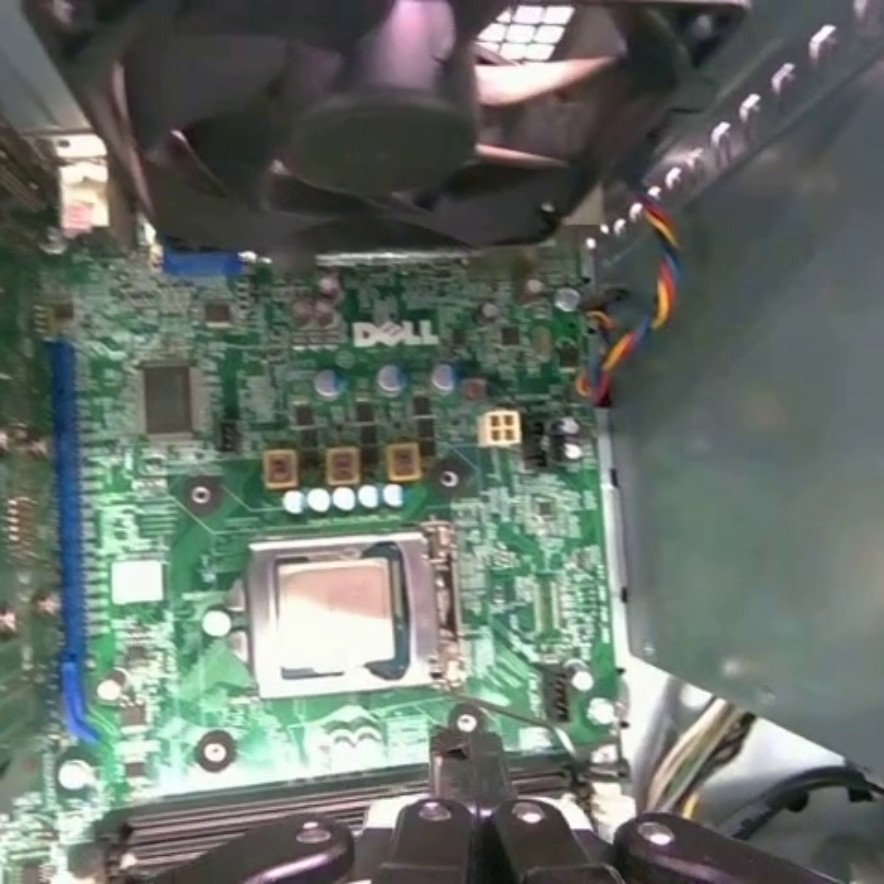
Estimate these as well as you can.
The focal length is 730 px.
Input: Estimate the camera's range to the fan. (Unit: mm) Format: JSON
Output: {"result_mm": 118}
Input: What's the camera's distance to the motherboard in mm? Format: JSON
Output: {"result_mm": 218}
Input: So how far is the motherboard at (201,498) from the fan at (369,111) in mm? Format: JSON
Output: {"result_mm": 134}
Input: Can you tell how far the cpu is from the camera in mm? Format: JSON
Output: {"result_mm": 214}
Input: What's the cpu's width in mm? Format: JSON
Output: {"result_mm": 55}
